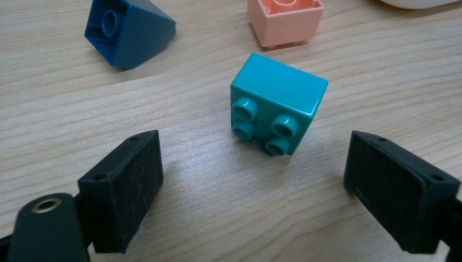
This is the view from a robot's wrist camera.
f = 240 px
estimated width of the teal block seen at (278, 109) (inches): 1.2
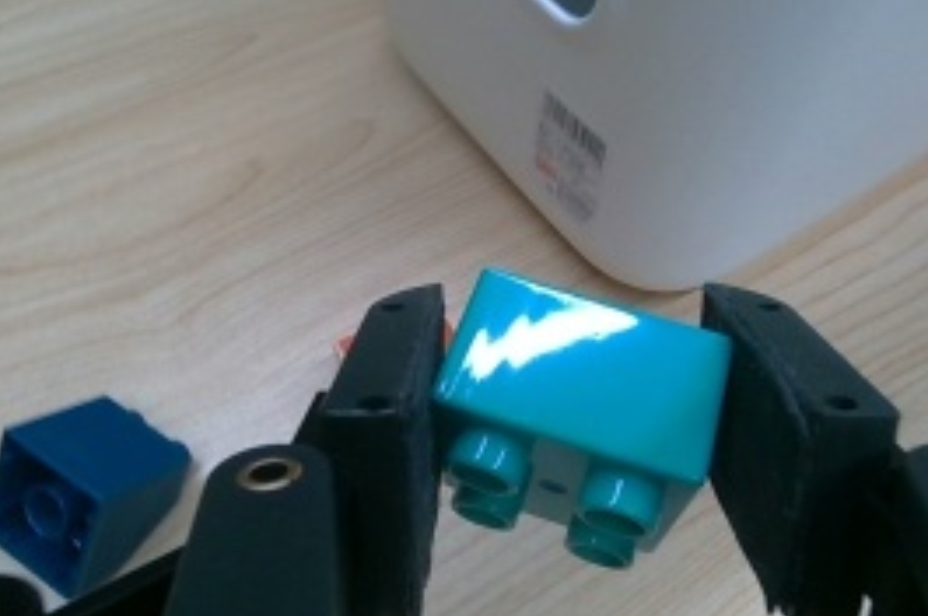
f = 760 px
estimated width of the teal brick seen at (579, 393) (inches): 1.1
